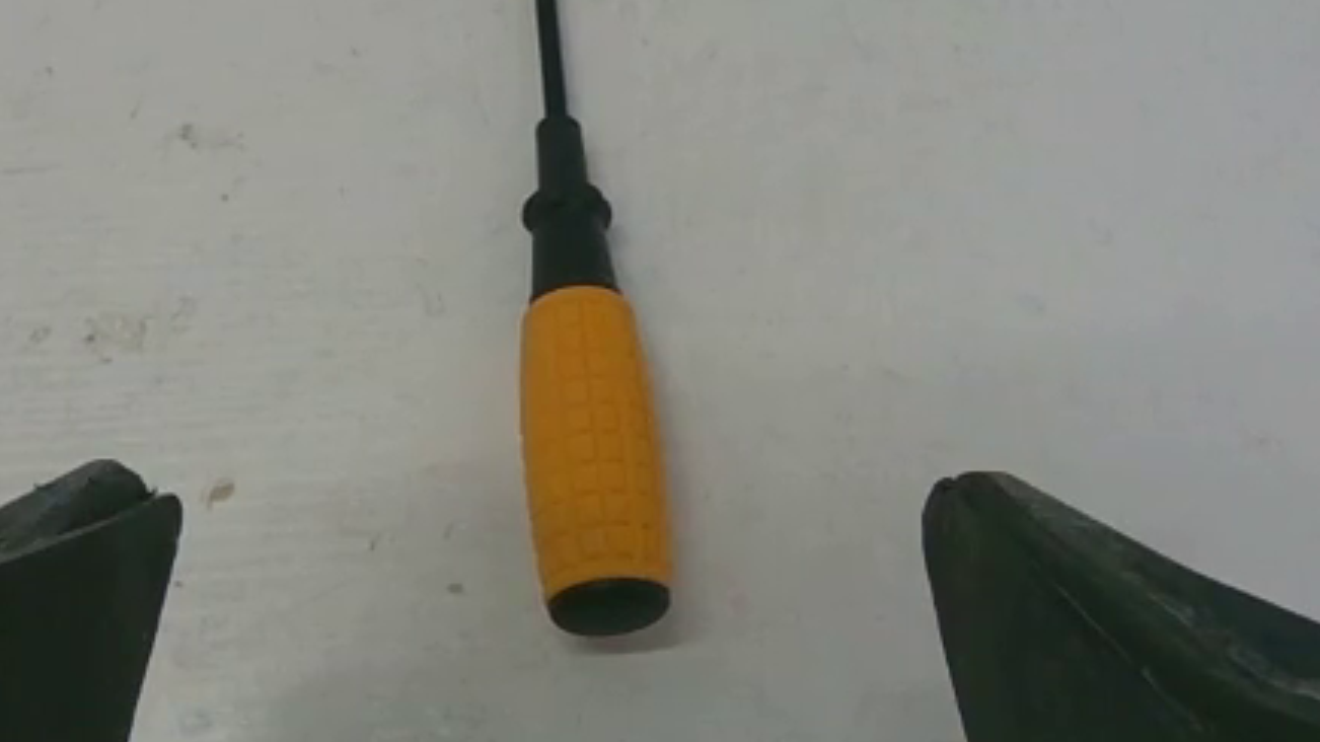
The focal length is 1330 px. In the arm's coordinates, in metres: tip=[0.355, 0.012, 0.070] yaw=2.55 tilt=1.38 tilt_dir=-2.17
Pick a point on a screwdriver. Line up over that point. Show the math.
Screwdriver: pixel (594, 512)
Where the gripper would land: (530, 658)
Error right in the picture ≈ 0.008 m
Error up in the picture ≈ 0.016 m
Picture right, in the arm's axes = (cos(yaw), sin(yaw)) = (cos(2.55), sin(2.55)) = (-0.830, 0.558)
Picture up, in the arm's axes = (-sin(yaw), cos(yaw)) = (-0.558, -0.830)
Move = error right × picture right + error up × picture up = 0.008 × (-0.830, 0.558) + 0.016 × (-0.558, -0.830) = (-0.016, -0.009) m
Goal = tip + move = (0.355, 0.012) + (-0.016, -0.009) = (0.339, 0.003) m
Length of the move = √((-0.016)² + (-0.009)²) = 0.018 m
Lined up before the move (within 0.02 m)? 0.018 < 0.02, so yes
